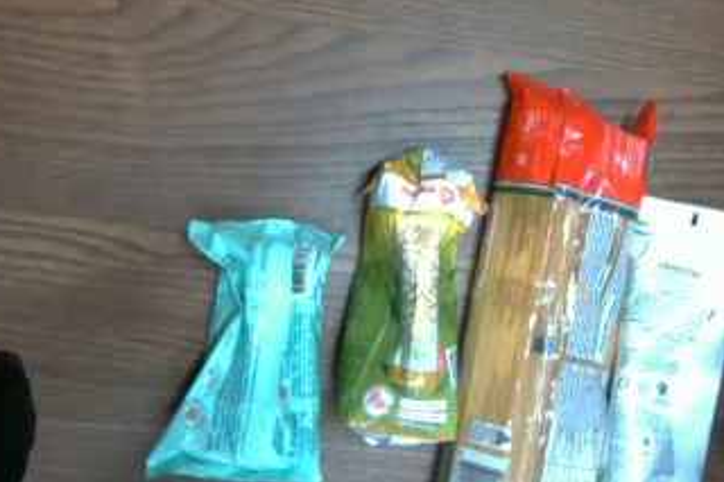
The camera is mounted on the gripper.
| the pale green packet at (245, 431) lateral offset from jaws | 3 inches left |
| fingertip plane to the pale green packet | 7 inches |
| Wrist camera up/down from the gripper's centerline toward the pale green packet | down |
